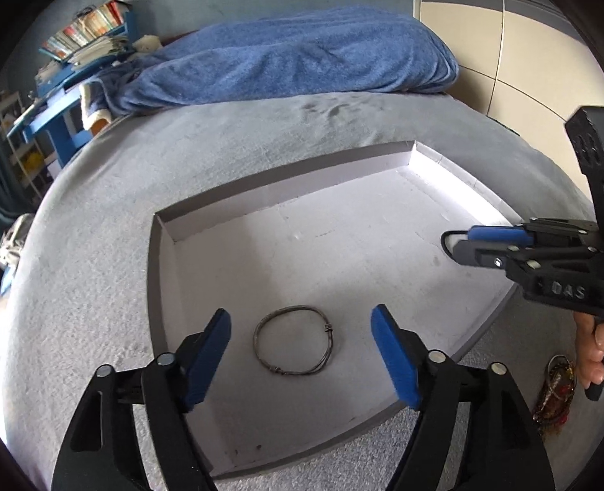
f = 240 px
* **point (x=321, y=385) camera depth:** 11.2 cm.
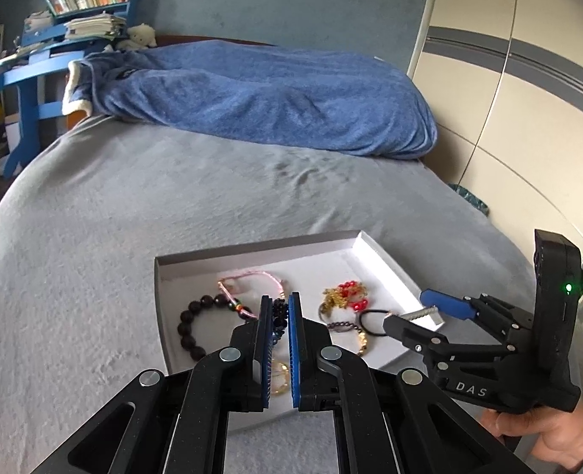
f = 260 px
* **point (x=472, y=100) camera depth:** 113.0 cm.
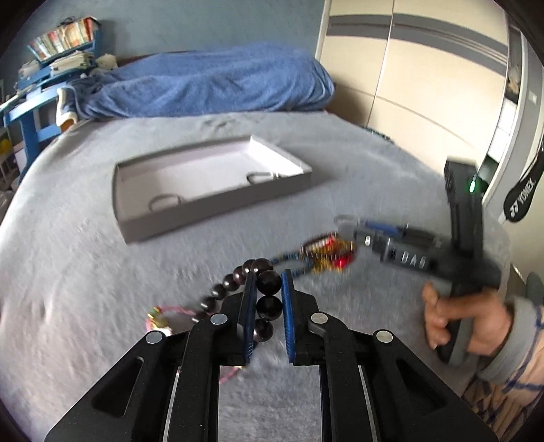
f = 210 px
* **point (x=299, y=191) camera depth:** 34.0 cm.
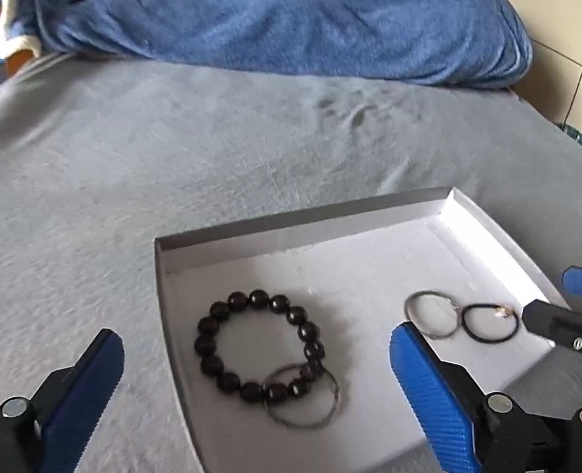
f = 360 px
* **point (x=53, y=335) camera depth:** 20.4 cm.
